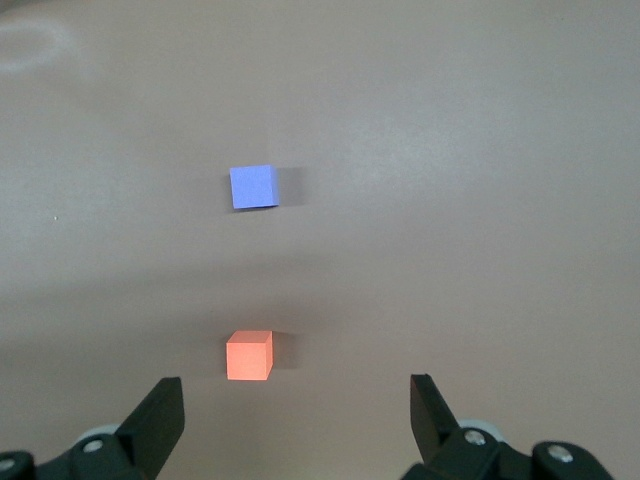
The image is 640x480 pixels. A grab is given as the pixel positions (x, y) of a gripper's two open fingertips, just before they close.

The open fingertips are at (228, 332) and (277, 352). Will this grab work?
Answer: Yes

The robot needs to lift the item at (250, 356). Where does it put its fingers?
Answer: [[224, 347], [277, 353]]

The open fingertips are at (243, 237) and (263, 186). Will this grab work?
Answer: No

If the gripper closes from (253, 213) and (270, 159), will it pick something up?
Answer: Yes

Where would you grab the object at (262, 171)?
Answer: [[255, 215], [257, 159]]

